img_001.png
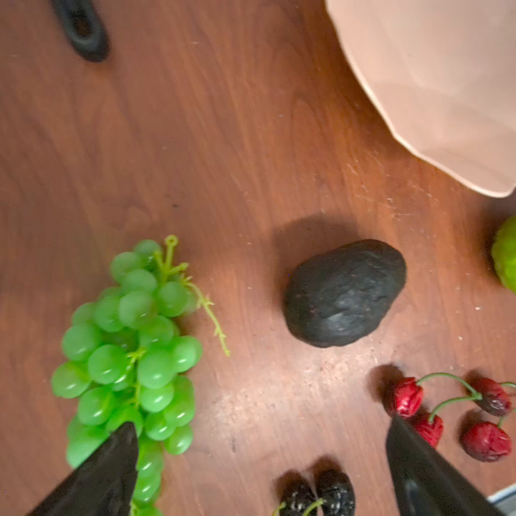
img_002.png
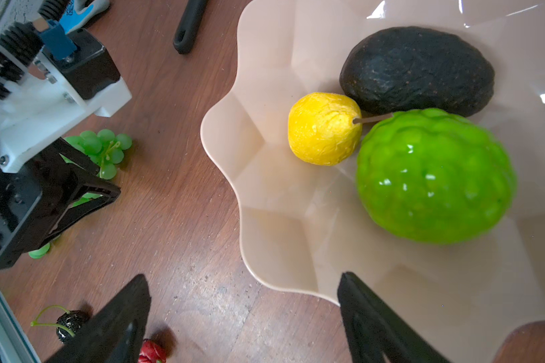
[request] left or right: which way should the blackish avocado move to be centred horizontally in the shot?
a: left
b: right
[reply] a
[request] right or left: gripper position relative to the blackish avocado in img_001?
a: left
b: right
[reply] a
